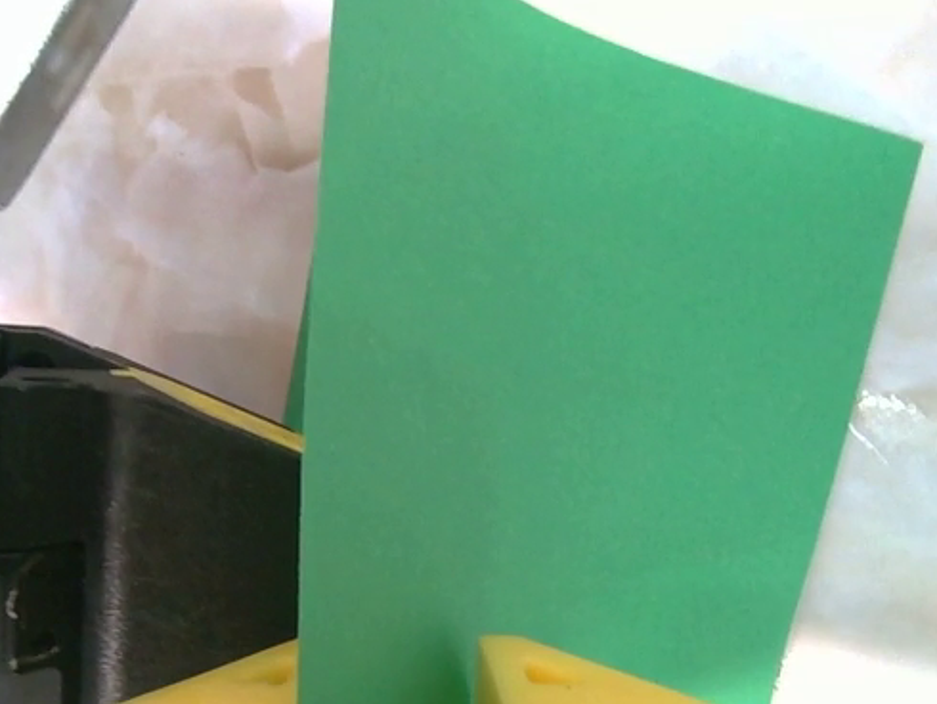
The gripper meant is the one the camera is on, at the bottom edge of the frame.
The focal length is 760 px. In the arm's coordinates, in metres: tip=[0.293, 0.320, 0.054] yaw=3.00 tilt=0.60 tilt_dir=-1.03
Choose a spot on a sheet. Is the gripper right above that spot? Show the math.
Sheet: at (599, 339)
Going straight down, the gripper lands at: (411, 671)
Gap right in the picture ≈ 0.019 m
Gap up in the picture ≈ 0.042 m
Picture right, in the arm's axes = (cos(yaw), sin(yaw)) = (cos(3.00), sin(3.00)) = (-0.990, 0.141)
Picture up, in the arm's axes = (-sin(yaw), cos(yaw)) = (-0.141, -0.990)
Move = gap right · picture right + gap up · picture up = 0.019 · (-0.990, 0.141) + 0.042 · (-0.141, -0.990) = (-0.025, -0.039) m
Target = tip + move = (0.293, 0.320) + (-0.025, -0.039) = (0.268, 0.281) m
Distance to move = √((-0.025)² + (-0.039)²) = 0.046 m
Lined up (within 0.02 m)? 0.046 ≥ 0.02, so no
